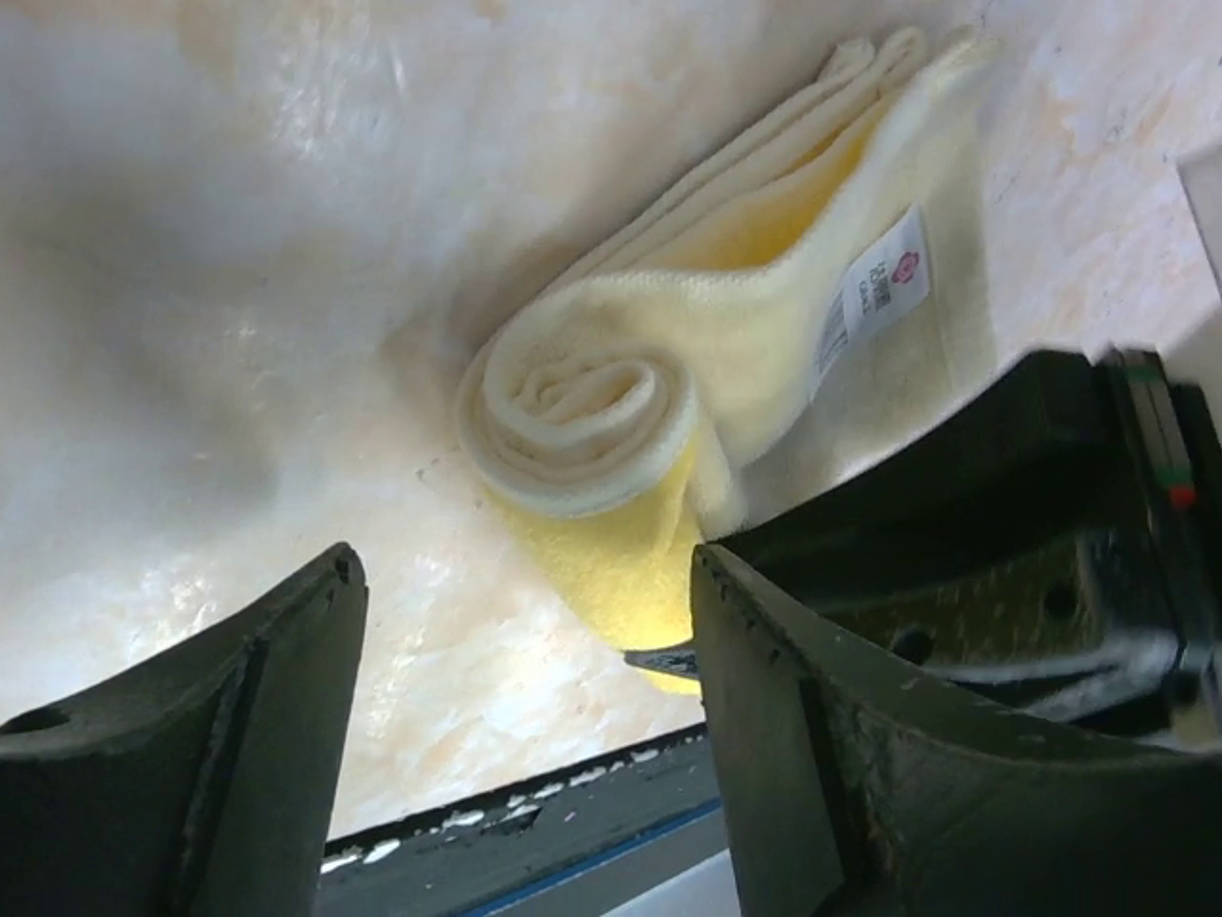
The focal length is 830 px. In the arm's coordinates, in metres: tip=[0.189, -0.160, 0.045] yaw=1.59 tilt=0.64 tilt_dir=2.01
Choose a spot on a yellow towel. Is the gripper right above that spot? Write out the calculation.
Yellow towel: at (638, 383)
Going straight down, the gripper lands at: (423, 461)
Offset right in the image ~ 0.029 m
Offset up in the image ~ 0.025 m
Image right, in the arm's axes = (cos(yaw), sin(yaw)) = (cos(1.59), sin(1.59)) = (-0.019, 1.000)
Image up, in the arm's axes = (-sin(yaw), cos(yaw)) = (-1.000, -0.019)
Move = offset right * image right + offset up * image up = 0.029 * (-0.019, 1.000) + 0.025 * (-1.000, -0.019) = (-0.026, 0.029) m
Goal = tip + move = (0.189, -0.160) + (-0.026, 0.029) = (0.163, -0.131) m
Distance to move = sqrt((-0.026)**2 + 0.029**2) = 0.039 m
Lined up (within 0.02 m)? 0.039 >= 0.02, so no
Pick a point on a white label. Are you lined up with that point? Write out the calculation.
White label: at (879, 295)
Going straight down, the gripper lands at: (423, 461)
Offset right in the image ~ 0.121 m
Offset up in the image ~ 0.016 m
Image right, in the arm's axes = (cos(yaw), sin(yaw)) = (cos(1.59), sin(1.59)) = (-0.019, 1.000)
Image up, in the arm's axes = (-sin(yaw), cos(yaw)) = (-1.000, -0.019)
Move = offset right * image right + offset up * image up = 0.121 * (-0.019, 1.000) + 0.016 * (-1.000, -0.019) = (-0.018, 0.121) m
Goal = tip + move = (0.189, -0.160) + (-0.018, 0.121) = (0.171, -0.039) m
Distance to move = sqrt((-0.018)**2 + 0.121**2) = 0.122 m
Lined up (within 0.02 m)? 0.122 >= 0.02, so no
